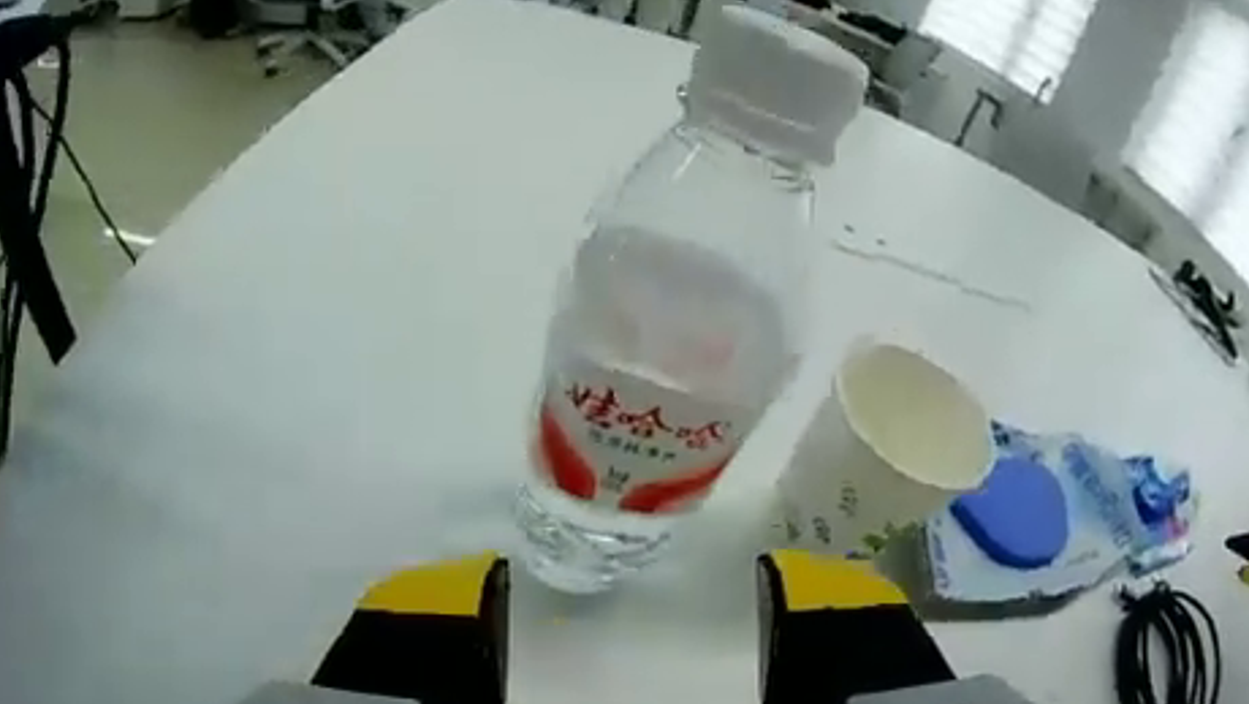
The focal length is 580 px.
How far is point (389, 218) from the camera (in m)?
0.31
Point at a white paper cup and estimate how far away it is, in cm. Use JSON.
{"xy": [900, 438], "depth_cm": 21.1}
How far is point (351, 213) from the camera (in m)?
0.31
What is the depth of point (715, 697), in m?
0.16
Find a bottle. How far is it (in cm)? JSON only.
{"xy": [682, 297], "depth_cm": 10.5}
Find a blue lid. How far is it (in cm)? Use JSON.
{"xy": [1014, 515], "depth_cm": 24.9}
